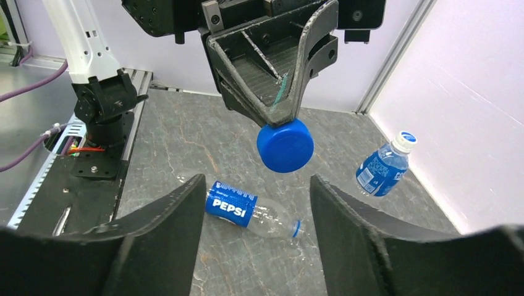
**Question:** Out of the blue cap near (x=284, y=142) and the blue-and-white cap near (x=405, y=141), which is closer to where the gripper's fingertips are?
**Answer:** the blue cap

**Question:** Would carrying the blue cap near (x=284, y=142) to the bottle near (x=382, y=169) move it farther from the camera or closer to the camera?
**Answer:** farther

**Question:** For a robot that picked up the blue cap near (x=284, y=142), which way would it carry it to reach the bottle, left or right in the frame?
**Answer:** right

